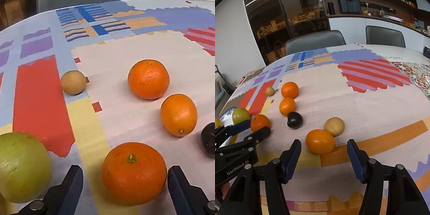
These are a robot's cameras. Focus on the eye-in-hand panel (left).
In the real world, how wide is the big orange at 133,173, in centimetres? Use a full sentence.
A grasp on the big orange at 133,173 requires a jaw opening of about 3.9 centimetres.

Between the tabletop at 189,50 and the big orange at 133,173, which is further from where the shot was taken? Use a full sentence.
In this photo, of the big orange at 133,173 and the tabletop at 189,50, the more distant one is the tabletop.

